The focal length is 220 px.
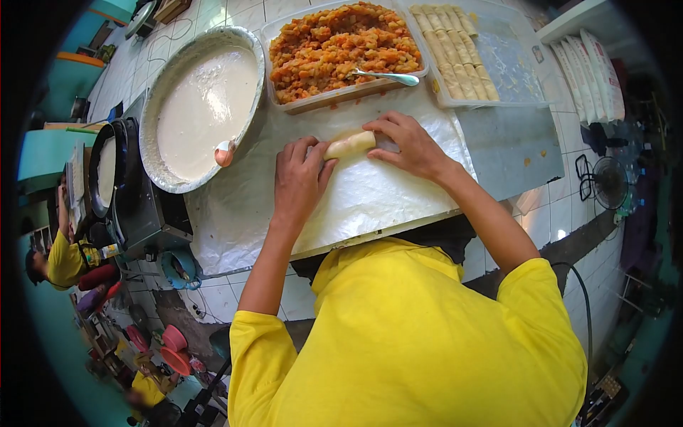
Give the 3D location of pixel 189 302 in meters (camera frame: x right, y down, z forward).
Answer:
(-1.224, 0.649, 1.222)

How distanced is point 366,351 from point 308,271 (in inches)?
13.97

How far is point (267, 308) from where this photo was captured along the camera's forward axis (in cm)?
33.5

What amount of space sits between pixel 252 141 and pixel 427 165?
0.308m

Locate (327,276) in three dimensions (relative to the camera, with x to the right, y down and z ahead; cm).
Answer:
(-5.1, 13.3, 46.8)

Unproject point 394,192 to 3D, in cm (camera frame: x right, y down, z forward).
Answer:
(7.6, -4.2, 38.4)

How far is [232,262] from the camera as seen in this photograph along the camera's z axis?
1.381 feet

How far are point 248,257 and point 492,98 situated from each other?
595 millimetres

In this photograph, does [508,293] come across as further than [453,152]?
No

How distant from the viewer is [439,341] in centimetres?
18.5

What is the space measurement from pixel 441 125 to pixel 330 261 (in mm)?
360

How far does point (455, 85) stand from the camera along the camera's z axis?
0.320m

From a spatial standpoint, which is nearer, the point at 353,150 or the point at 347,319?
the point at 347,319

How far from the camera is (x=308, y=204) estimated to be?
330 millimetres

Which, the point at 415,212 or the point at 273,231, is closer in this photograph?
the point at 273,231

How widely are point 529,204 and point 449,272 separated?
0.884 meters

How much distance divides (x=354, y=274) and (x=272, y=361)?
0.220 meters

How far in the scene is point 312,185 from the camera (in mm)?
322

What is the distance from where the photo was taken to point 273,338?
0.313m

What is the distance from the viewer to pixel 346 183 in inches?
15.29

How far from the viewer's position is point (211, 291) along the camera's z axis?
48.76 inches
